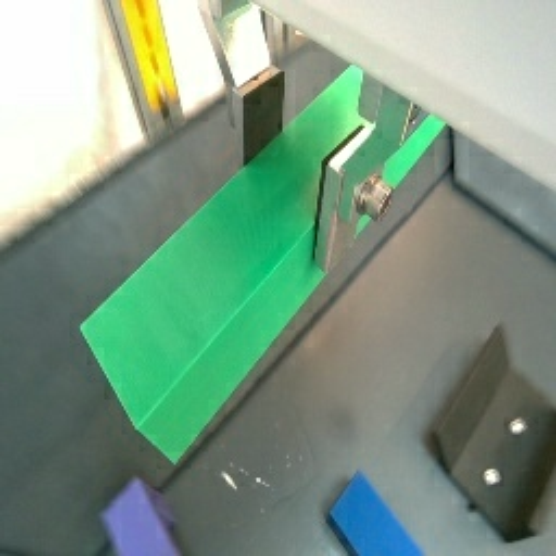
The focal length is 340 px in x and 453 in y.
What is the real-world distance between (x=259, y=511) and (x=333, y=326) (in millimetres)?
167

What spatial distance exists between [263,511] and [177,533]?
0.261ft

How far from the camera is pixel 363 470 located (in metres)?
0.323

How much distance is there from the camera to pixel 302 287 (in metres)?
0.158

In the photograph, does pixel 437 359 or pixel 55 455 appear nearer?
pixel 55 455

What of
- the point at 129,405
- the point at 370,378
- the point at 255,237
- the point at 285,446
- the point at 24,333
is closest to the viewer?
the point at 129,405

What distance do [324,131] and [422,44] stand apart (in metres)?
0.103

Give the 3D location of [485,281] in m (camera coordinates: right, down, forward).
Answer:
(0.262, 0.001, 0.413)

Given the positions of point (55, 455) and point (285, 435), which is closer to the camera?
point (55, 455)

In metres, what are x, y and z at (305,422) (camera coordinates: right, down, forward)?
(0.034, 0.108, 0.345)

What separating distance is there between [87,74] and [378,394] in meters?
0.370

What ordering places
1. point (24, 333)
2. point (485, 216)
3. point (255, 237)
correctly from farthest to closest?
point (485, 216) > point (24, 333) > point (255, 237)

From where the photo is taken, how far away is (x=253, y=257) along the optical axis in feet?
0.431

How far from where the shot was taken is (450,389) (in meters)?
0.355

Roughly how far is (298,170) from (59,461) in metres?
0.273

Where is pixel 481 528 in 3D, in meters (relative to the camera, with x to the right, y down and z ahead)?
(0.185, 0.165, 0.297)

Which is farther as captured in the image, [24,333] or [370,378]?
[370,378]

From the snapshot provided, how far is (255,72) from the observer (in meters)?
0.140

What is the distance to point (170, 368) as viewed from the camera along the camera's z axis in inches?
4.47

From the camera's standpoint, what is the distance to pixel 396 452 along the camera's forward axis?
0.329m

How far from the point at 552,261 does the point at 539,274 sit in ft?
0.086

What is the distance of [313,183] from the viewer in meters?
0.147

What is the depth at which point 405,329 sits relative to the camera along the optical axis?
0.389 metres
